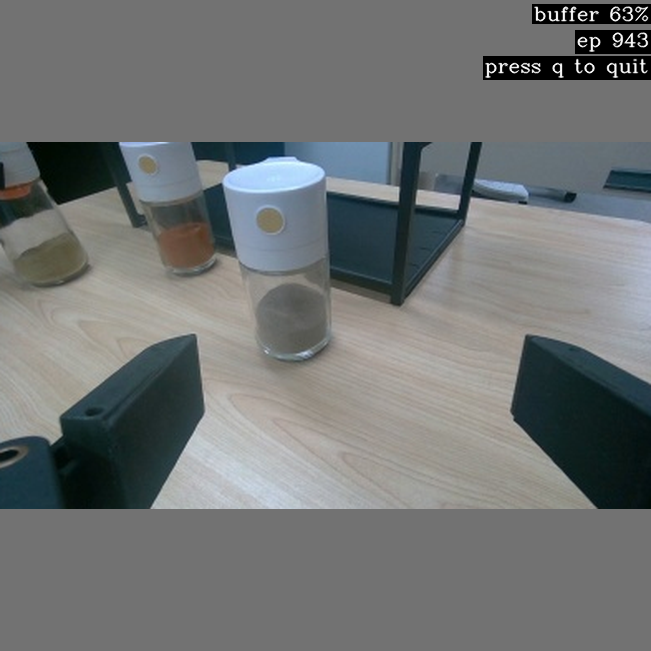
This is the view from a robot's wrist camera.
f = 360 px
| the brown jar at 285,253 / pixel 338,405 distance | 11 cm |
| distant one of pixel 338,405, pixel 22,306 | pixel 22,306 |
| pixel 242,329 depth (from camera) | 32 cm |
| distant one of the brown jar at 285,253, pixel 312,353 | pixel 312,353 |
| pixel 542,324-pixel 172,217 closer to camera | pixel 542,324 |
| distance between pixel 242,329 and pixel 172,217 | 14 cm |
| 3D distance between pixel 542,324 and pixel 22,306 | 50 cm |
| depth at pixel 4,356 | 31 cm |
